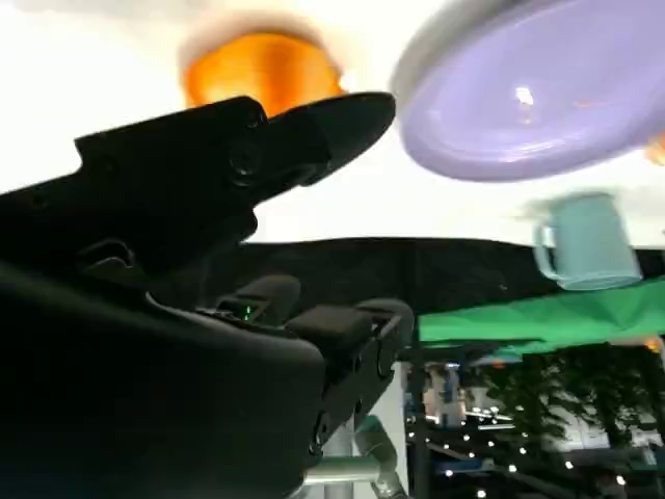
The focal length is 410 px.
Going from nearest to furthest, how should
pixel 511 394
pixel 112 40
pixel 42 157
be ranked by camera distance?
pixel 112 40 → pixel 42 157 → pixel 511 394

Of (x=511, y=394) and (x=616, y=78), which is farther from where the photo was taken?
(x=511, y=394)

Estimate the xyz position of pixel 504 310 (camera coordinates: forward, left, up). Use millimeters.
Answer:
(901, -381, -127)

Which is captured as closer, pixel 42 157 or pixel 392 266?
pixel 42 157

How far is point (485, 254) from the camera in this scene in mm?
921

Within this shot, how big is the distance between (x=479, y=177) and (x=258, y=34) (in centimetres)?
21.8

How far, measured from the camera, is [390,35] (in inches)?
9.32

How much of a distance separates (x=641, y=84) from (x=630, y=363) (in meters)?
4.291

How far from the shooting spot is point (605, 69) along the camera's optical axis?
264mm

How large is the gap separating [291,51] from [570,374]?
4.498 m

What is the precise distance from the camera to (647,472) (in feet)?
13.152

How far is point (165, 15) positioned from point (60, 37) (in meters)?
0.065

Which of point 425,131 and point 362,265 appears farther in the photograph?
point 362,265

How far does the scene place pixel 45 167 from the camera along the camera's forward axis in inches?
14.10

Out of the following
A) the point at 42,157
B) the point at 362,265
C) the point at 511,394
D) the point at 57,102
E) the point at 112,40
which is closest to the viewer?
the point at 112,40

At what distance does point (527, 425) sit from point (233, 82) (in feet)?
15.185

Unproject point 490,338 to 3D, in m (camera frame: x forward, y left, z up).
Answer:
(0.998, -0.388, -0.210)

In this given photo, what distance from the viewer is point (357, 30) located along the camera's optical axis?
23.2 centimetres

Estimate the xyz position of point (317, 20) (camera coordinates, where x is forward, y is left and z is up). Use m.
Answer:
(0.224, 0.009, 0.129)

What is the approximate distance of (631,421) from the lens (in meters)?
3.687

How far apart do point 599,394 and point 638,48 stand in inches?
175.76

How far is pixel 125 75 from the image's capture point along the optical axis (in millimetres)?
257

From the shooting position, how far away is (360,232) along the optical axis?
1.857ft
